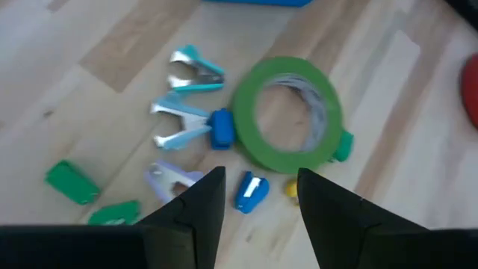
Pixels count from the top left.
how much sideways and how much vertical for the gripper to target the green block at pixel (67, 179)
left 0.144 metres and down 0.041 metres
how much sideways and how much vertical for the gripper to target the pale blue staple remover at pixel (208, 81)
left 0.042 metres and up 0.022 metres
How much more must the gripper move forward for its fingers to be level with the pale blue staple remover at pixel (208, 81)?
approx. 0.146 metres
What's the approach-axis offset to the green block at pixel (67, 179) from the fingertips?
approx. 0.067 metres
